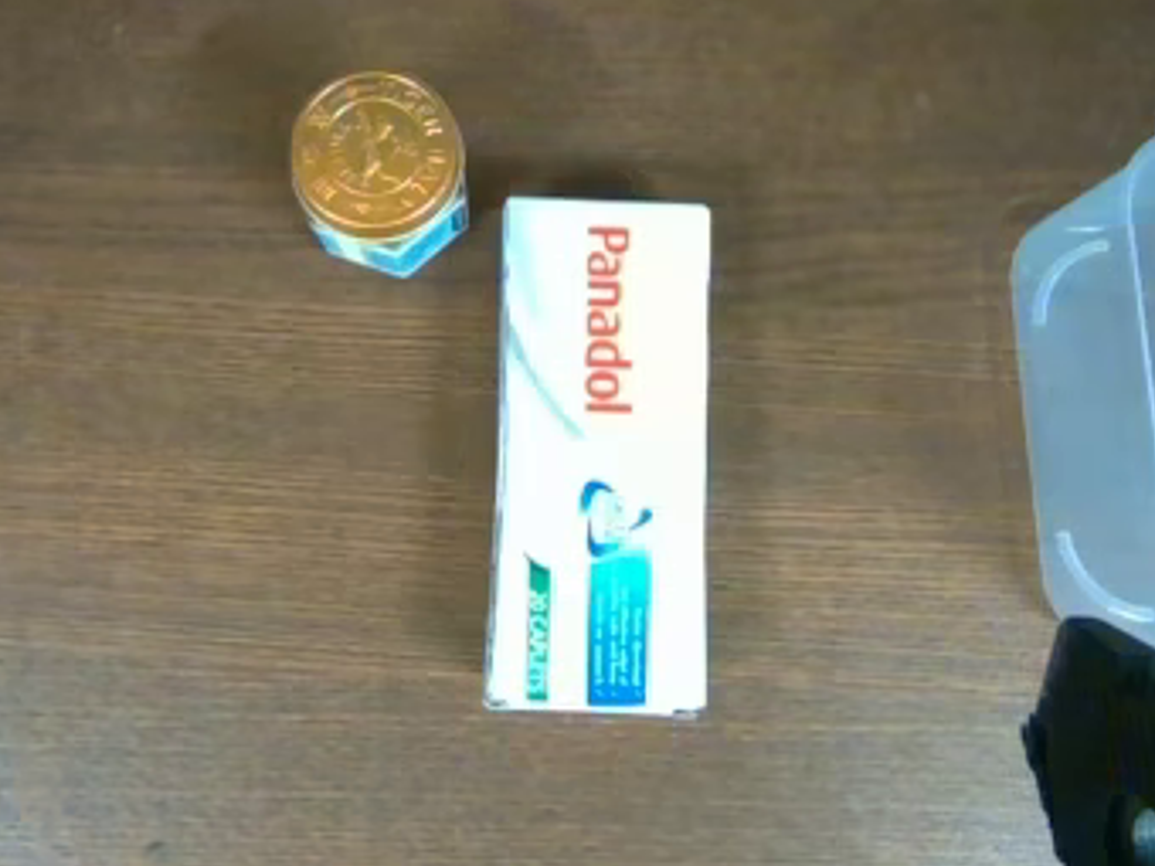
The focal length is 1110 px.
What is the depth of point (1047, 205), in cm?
30.5
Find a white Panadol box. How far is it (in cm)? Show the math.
Location: (596, 626)
Edge pixels: (595, 710), (600, 201)
Apparent size = √((600 - 595)² + (710 - 201)²) = 509 px
Real size ≈ 12.0 cm
Distance = focal length · real size / apparent size = 1110 · 12.0 / 509 = 26.2 cm
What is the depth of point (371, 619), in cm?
28.0
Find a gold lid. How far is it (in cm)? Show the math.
Location: (378, 144)
Edge pixels: (293, 156), (463, 156)
Apparent size = 463 - 293 = 170 px
Real size ≈ 3.9 cm
Distance = focal length · real size / apparent size = 1110 · 3.9 / 170 = 25.5 cm
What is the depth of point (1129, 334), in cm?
24.8
